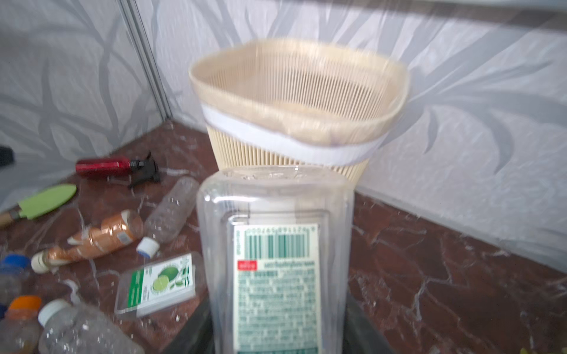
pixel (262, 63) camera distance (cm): 35.7
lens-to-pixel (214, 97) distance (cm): 20.3
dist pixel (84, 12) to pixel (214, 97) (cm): 60.9
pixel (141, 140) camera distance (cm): 63.9
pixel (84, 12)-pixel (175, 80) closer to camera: pixel (84, 12)
